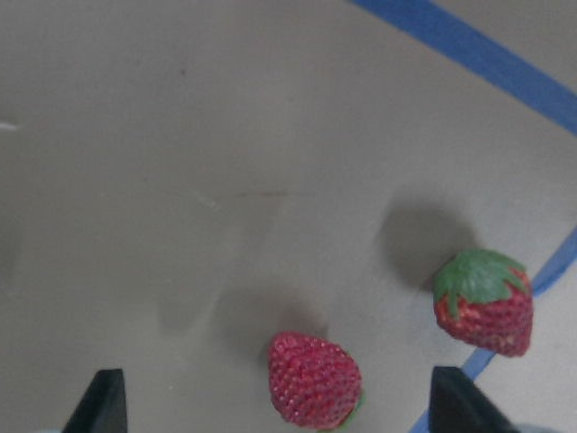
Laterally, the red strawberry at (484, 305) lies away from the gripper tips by 65 mm right.
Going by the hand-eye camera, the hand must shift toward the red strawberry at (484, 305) up.
